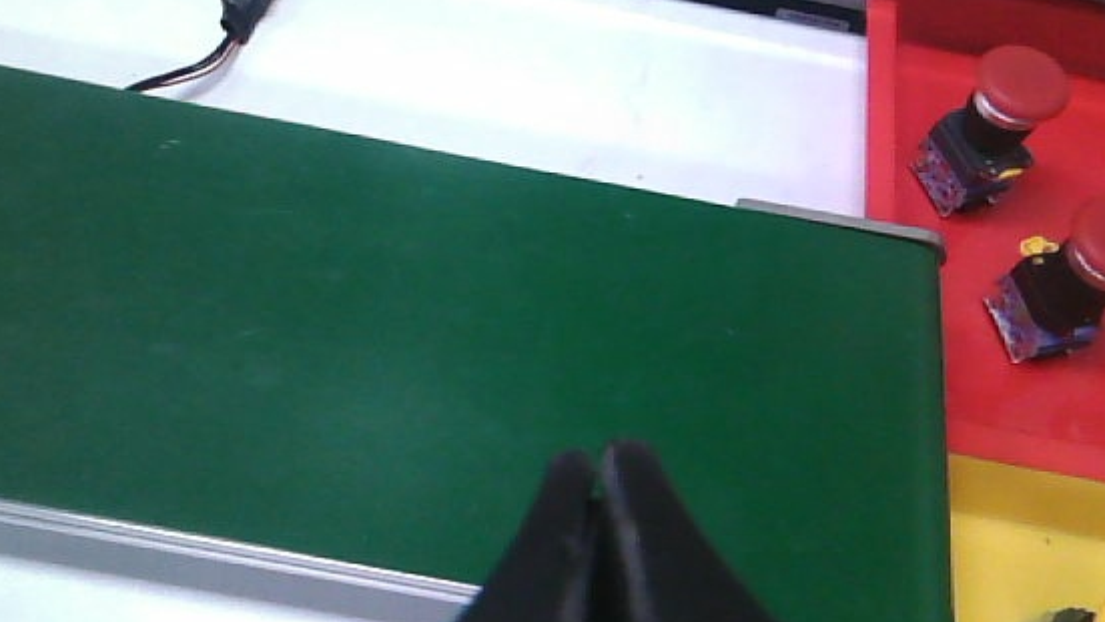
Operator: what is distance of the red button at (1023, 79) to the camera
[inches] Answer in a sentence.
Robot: Relative to the camera, the red button at (1023, 79) sits at a depth of 15.5 in.
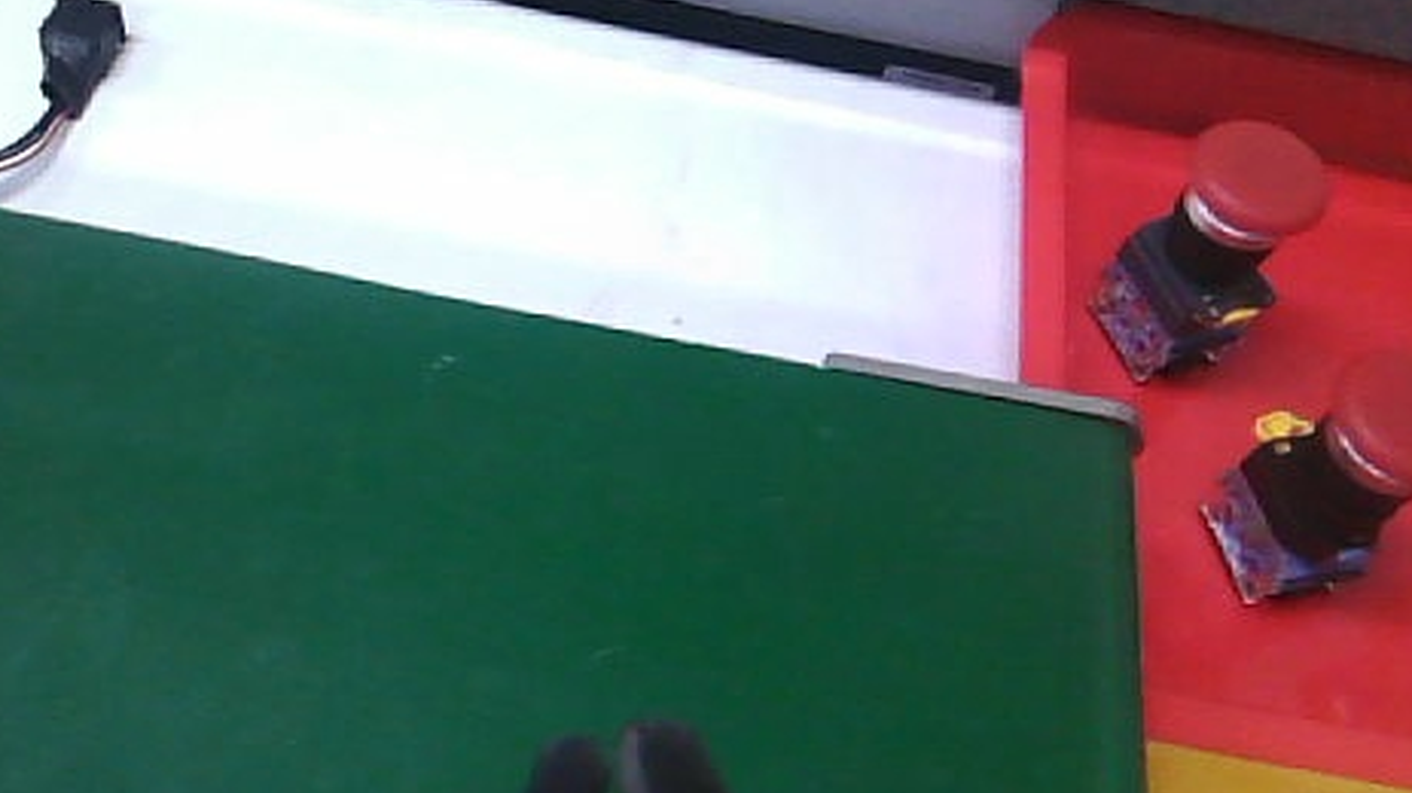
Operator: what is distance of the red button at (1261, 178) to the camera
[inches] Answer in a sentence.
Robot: Relative to the camera, the red button at (1261, 178) sits at a depth of 15.5 in.
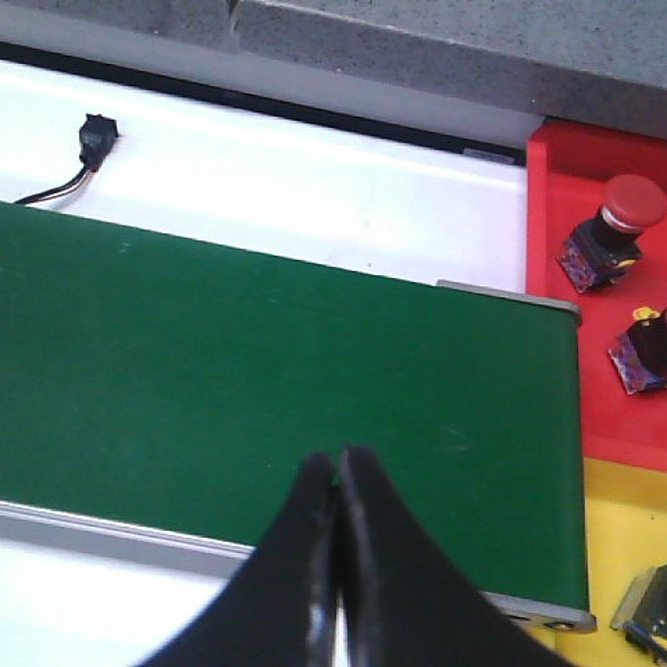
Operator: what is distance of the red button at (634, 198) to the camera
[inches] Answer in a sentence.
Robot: Relative to the camera, the red button at (634, 198) sits at a depth of 15.5 in.
